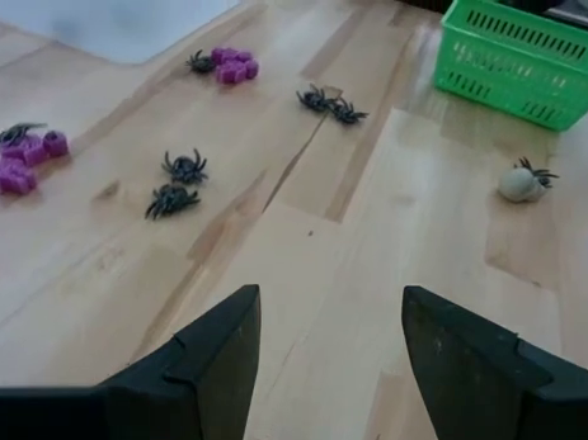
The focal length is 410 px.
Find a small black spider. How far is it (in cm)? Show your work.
Pixel: (183, 169)
Opposite edges: (164, 169), (205, 165)
Span in the image = sqrt((205 - 164)**2 + (169 - 165)**2) = 41 px
Actual span ~ 2.4 cm
Depth = focal length * actual span / span in the image = 410 * 2.4 / 41 = 24.0 cm
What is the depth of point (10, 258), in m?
0.194
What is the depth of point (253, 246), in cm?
22.2
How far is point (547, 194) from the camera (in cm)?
29.8
